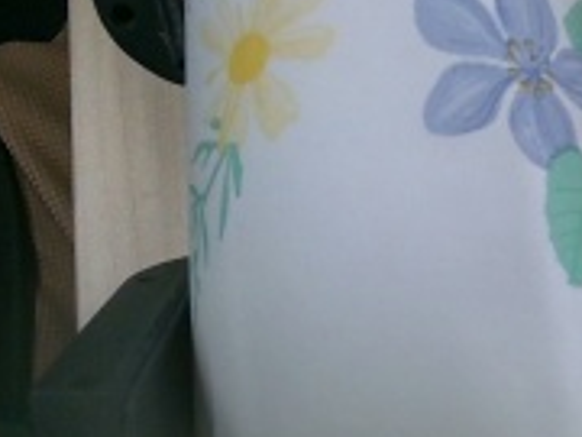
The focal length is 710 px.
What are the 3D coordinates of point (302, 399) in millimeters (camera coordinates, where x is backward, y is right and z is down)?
(-61, 1, 16)

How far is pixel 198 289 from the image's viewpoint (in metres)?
0.072

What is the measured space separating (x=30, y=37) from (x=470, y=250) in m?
0.360

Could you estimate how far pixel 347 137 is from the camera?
0.200 ft

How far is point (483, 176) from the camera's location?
0.059 metres

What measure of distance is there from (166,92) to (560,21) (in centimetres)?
12.6

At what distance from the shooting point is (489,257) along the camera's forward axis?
59mm

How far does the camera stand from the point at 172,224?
0.167 metres

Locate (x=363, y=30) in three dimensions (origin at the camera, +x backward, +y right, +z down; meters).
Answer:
(-0.062, 0.006, -0.016)

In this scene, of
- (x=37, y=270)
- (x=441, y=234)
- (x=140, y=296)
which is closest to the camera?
(x=441, y=234)

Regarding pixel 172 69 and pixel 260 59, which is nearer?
pixel 260 59

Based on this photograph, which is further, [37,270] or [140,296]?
[37,270]

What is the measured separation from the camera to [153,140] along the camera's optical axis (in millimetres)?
174

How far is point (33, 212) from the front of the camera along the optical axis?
10.49 inches

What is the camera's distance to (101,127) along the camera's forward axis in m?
0.178

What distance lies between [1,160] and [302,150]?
9.42 inches

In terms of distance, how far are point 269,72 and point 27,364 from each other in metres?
0.201

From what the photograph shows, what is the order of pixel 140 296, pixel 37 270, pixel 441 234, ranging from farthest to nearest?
1. pixel 37 270
2. pixel 140 296
3. pixel 441 234

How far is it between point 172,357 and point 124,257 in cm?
9.5

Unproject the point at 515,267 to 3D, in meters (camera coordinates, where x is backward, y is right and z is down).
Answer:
(-0.059, 0.019, 0.004)

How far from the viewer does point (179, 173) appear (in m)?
0.170
